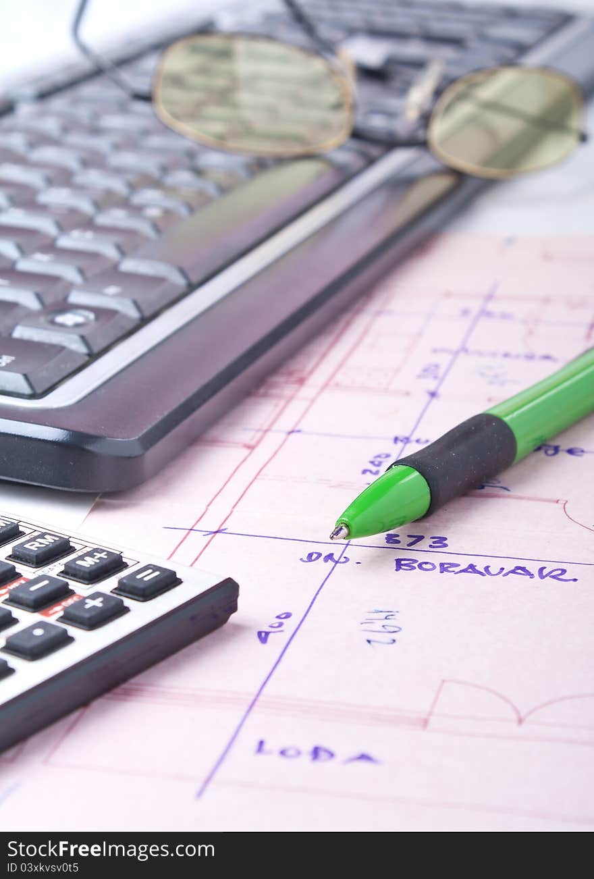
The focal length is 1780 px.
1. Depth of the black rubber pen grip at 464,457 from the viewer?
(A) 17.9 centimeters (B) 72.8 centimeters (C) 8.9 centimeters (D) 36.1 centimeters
D
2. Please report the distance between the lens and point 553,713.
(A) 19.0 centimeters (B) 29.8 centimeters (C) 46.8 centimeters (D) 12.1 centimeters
B
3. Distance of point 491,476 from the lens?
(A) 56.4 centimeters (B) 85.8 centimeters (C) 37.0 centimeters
C
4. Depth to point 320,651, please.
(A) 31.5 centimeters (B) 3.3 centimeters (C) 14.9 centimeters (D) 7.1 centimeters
A
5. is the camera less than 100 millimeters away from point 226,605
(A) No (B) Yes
A
